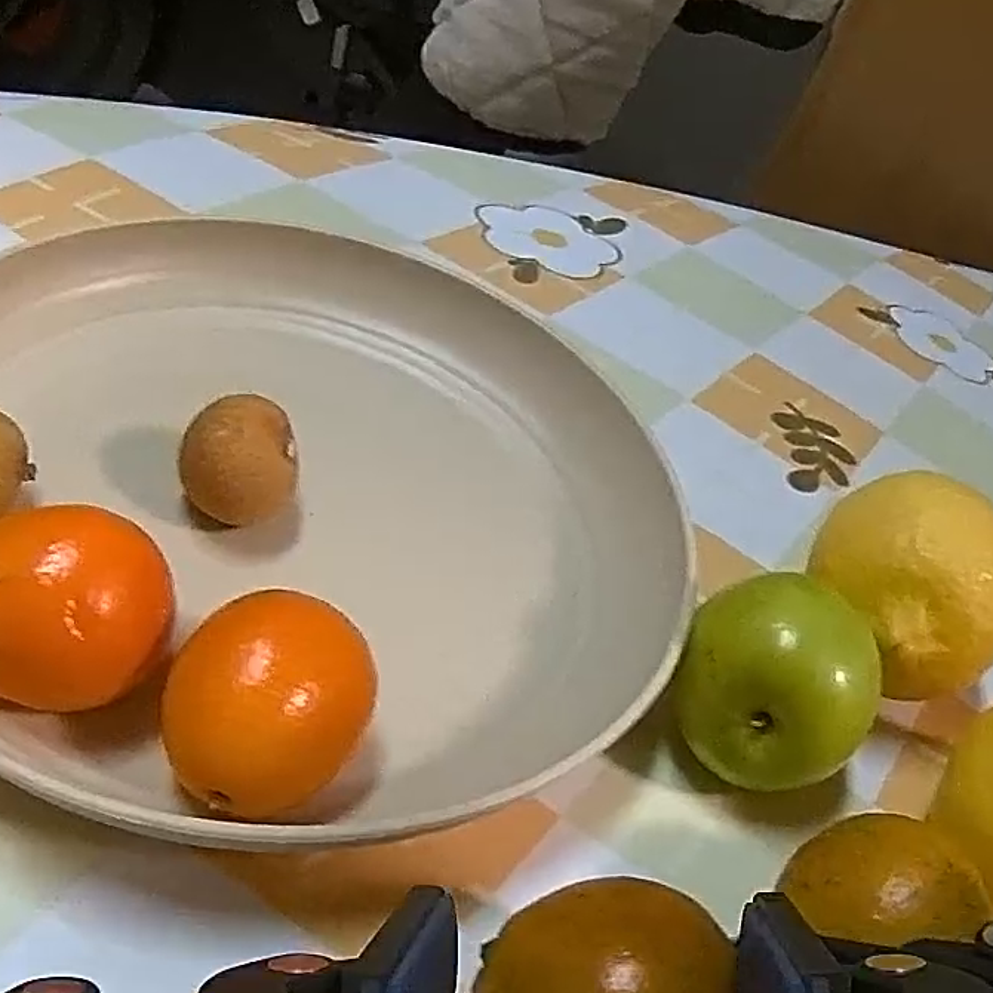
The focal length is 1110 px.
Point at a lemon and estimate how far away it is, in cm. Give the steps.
Pixel: (919, 583)
Endpoints: (871, 484), (986, 669)
Apparent size = sqrt((986 - 871)**2 + (669 - 484)**2) = 218 px
True size ~ 5.2 cm
Distance from the camera = focal length * true size / apparent size = 1110 * 5.2 / 218 = 26.5 cm
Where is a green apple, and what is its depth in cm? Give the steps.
Pixel: (775, 679)
Endpoints: (747, 790), (813, 577)
Apparent size = sqrt((813 - 747)**2 + (790 - 577)**2) = 223 px
True size ~ 4.7 cm
Distance from the camera = focal length * true size / apparent size = 1110 * 4.7 / 223 = 23.4 cm
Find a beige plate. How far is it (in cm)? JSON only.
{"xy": [531, 483], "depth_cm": 28.2}
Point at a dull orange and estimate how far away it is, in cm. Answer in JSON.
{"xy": [879, 879], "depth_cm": 19.6}
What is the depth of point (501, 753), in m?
0.218
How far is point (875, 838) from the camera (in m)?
0.202
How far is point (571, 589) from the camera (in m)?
0.262
